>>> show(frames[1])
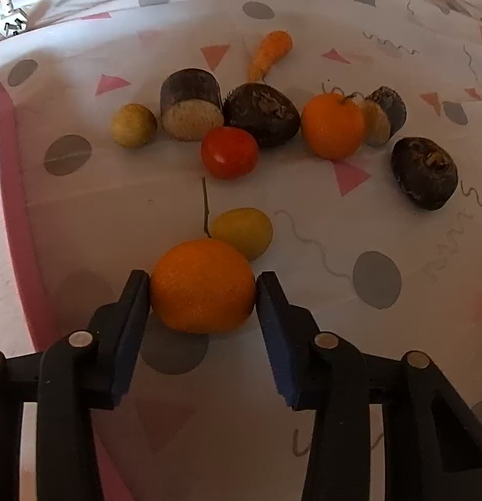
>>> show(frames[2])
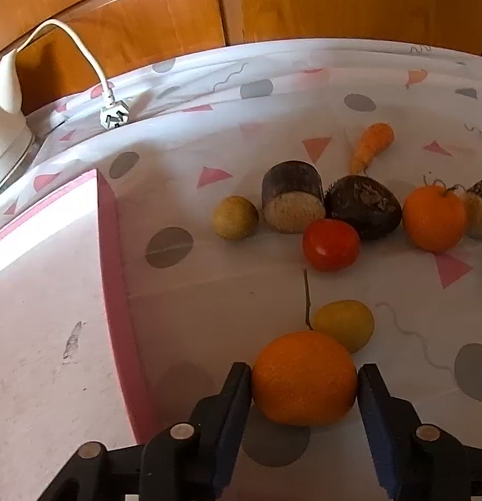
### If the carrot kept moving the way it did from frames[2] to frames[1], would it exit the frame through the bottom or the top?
the top

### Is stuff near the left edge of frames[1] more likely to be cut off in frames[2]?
no

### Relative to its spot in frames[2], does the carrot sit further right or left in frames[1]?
left

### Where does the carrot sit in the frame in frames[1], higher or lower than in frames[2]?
higher

